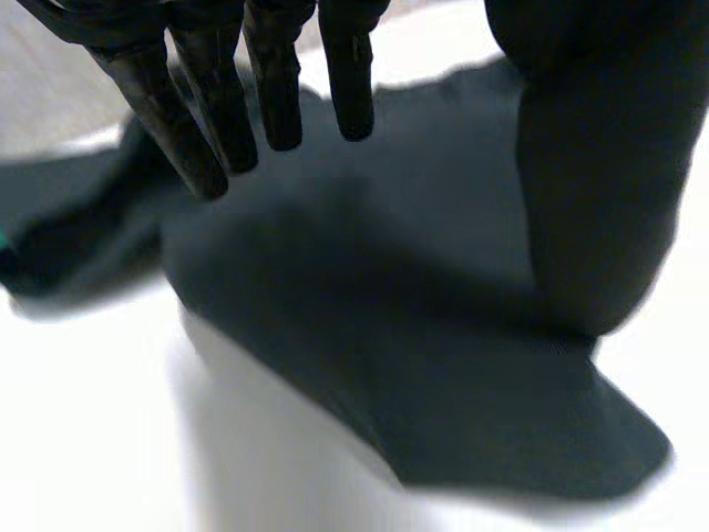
What's the camera depth reading for the surface at (1,118)? Roughly is fine. Spell it out. Five hundred seventy-two millimetres
Is the surface at (89,91) more than 1000 millimetres from where the picture was taken? True or false? False
I'd like the distance from the camera to the surface at (106,112). Roughly is fine. Spell it out. Six hundred thirty-nine millimetres
Estimate the camera's range to the surface at (40,147). Roughly is fine. Spell it out. Six hundred eight millimetres
What's the distance from my viewpoint to the surface at (27,83)? Roughly is fine. Spell it out. Five hundred seventy-four millimetres
